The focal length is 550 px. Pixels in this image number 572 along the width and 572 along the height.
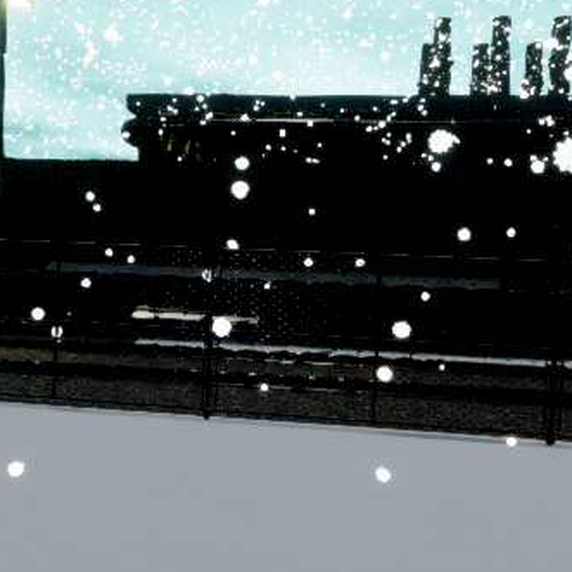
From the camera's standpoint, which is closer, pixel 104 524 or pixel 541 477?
pixel 104 524

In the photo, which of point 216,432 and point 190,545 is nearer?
point 190,545

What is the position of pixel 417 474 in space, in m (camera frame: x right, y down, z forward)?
(1.26, 1.84, 5.62)

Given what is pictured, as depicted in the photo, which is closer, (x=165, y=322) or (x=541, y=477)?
(x=541, y=477)

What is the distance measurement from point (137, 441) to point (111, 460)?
633mm

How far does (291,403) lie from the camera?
25.1 ft

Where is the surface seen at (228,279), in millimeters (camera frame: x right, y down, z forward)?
(-1316, -164, 12202)

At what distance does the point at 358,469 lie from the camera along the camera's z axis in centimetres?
565

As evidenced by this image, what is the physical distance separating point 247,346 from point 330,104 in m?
20.1

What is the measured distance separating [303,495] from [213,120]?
26.0m

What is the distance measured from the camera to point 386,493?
16.8ft

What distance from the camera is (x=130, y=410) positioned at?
23.5ft

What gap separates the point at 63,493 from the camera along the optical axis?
4.79m

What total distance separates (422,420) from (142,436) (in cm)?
354

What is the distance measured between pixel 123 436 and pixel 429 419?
12.7ft

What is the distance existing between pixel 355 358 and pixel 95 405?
4.85 m

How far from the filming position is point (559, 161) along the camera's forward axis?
10.2 ft

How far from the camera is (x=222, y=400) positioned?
7.05 meters

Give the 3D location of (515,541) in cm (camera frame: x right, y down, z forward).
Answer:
(178, 201, 460)

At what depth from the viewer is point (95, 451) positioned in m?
5.66

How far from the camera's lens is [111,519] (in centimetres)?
457

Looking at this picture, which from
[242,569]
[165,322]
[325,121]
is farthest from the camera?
[325,121]

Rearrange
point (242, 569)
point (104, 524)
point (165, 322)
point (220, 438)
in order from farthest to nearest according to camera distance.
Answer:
point (165, 322), point (220, 438), point (104, 524), point (242, 569)
